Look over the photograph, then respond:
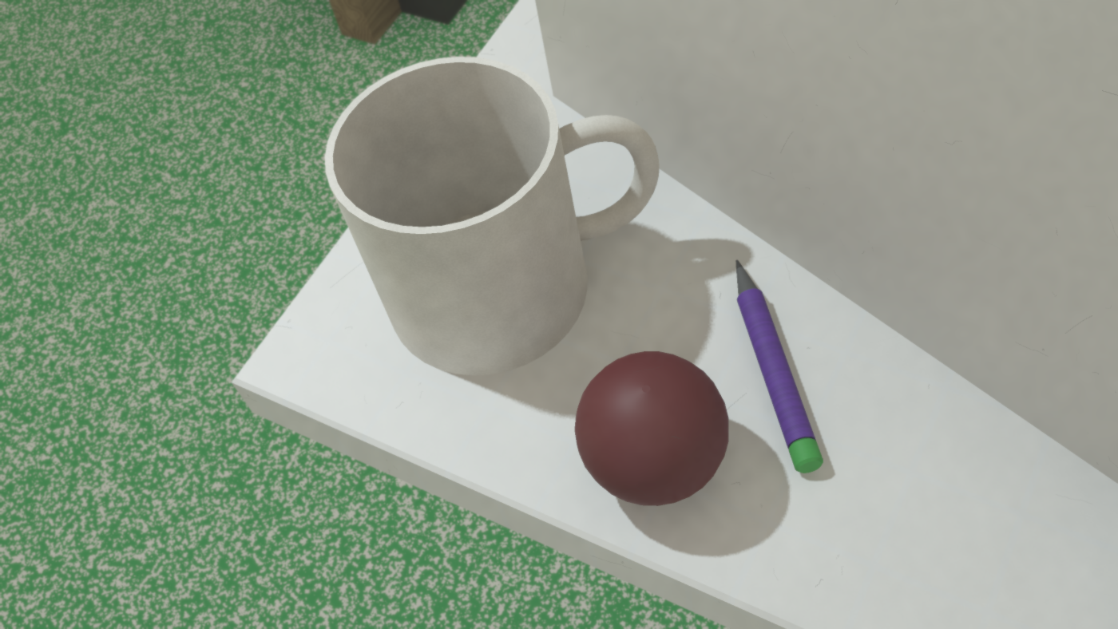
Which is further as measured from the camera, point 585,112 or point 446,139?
point 585,112

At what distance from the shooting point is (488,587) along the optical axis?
115.6cm

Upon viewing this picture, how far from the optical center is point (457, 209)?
516 millimetres

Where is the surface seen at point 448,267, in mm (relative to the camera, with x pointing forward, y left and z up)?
(416, 39, 17)

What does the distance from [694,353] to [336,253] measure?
16.9 cm

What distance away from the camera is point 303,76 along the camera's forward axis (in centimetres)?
161.7

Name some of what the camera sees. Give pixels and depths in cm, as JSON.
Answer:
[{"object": "ball", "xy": [652, 428], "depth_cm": 39.3}, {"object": "mug", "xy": [461, 171], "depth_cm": 49.7}]

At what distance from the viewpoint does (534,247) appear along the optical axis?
16.82 inches

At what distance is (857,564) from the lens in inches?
16.16

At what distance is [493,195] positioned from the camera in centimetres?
51.1

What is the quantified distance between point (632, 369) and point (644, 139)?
95 millimetres

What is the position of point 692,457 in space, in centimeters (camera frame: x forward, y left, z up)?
(39.7, -4.6, -4.9)

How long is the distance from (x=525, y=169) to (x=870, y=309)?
0.499 feet

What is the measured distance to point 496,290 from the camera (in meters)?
0.43

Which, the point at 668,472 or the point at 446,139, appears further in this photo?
the point at 446,139

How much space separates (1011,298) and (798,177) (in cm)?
9.2

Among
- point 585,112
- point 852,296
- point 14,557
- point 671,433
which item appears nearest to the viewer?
point 671,433

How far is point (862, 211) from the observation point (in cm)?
42.6
